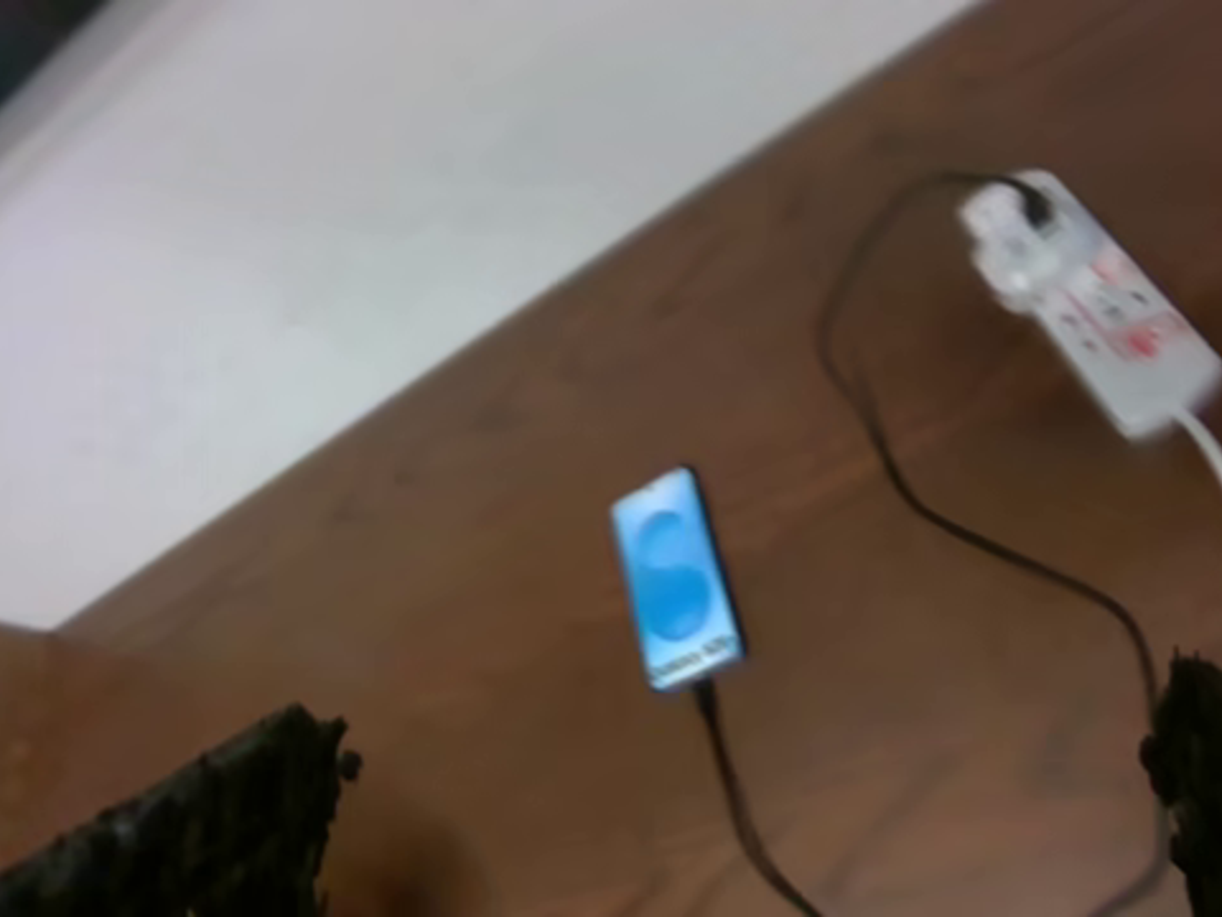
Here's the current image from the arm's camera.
Width of the white adapter at pixel 1062,276 greater than 20 centimetres?
1. No
2. Yes
1
What is the true 3D distance from the white adapter at pixel 1062,276 to the slim blue-screened phone at pixel 688,635?
1. 20.9 centimetres
2. 54.0 centimetres
3. 33.6 centimetres
3
Depth to the slim blue-screened phone, please.
1. 57.2 centimetres
2. 16.4 centimetres
3. 30.6 centimetres
4. 106.9 centimetres
1
